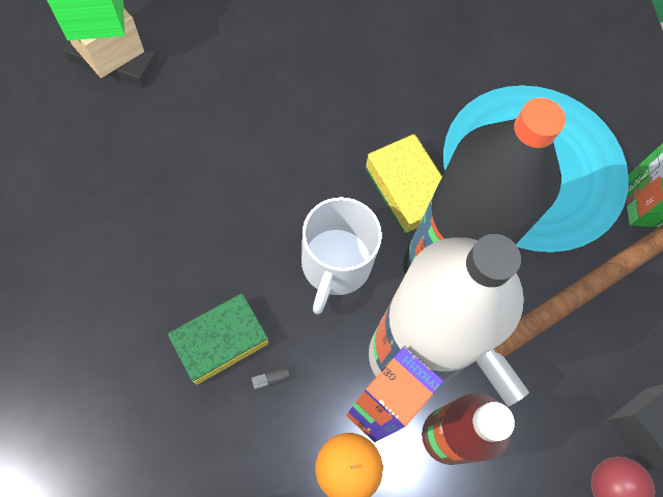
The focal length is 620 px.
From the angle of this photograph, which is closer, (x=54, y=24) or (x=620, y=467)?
(x=620, y=467)

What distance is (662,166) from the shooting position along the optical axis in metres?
0.678

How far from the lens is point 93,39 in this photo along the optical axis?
27.25 inches

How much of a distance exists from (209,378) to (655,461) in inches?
17.94

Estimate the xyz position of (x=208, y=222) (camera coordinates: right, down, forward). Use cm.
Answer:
(-14.1, -3.0, 71.2)

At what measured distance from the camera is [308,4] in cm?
83.1

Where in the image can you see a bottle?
[468,430]

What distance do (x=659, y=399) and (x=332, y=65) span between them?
0.535 meters

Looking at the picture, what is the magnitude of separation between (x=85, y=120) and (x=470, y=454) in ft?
1.887

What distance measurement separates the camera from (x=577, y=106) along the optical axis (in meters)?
0.777

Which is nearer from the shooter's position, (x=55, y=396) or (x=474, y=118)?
(x=55, y=396)

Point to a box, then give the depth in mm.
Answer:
(395, 396), 464 mm

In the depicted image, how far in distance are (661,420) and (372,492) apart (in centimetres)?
28.9

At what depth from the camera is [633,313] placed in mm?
702

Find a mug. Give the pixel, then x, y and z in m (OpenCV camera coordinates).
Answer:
[340,246], at (0.010, -0.002, 0.706)

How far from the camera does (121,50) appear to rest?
733 mm

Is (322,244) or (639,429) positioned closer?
(639,429)

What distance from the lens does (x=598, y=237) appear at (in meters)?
0.713

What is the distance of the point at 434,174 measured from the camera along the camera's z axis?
712 millimetres

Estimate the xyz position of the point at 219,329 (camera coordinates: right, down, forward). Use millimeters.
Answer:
(-116, 84, 638)
